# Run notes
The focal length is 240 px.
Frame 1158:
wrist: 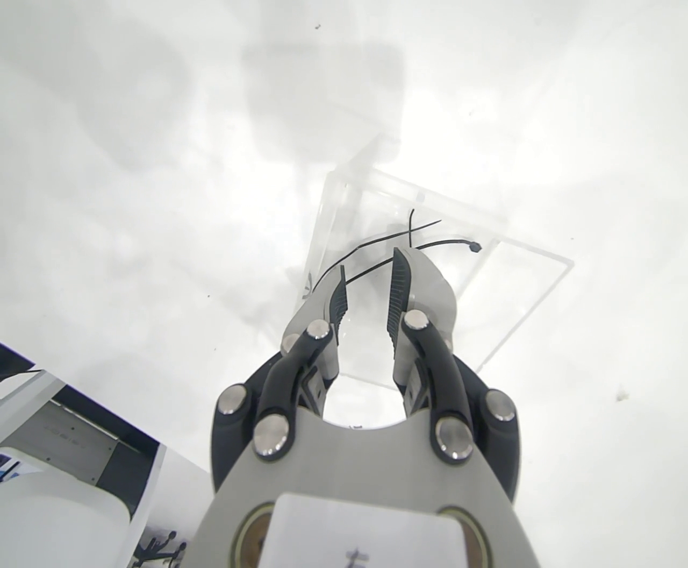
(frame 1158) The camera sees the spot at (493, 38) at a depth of 93 millimetres.
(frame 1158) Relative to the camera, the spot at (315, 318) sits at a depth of 92 millimetres.
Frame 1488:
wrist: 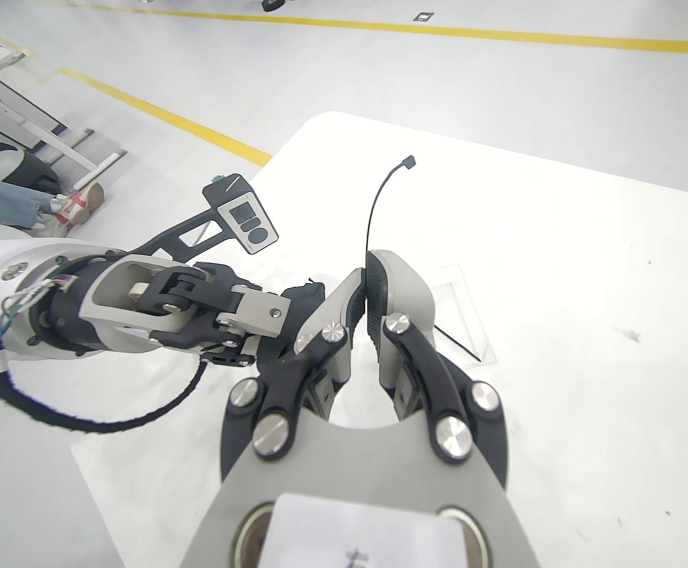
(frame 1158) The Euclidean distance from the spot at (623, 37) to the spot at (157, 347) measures 313 millimetres.
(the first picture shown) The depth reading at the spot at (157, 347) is 184 millimetres.
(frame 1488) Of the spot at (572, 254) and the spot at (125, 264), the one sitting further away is the spot at (572, 254).
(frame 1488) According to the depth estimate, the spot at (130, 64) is 2720 millimetres from the camera.
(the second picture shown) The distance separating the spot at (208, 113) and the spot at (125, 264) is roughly 2410 millimetres.
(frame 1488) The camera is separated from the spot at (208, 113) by 1901 millimetres.
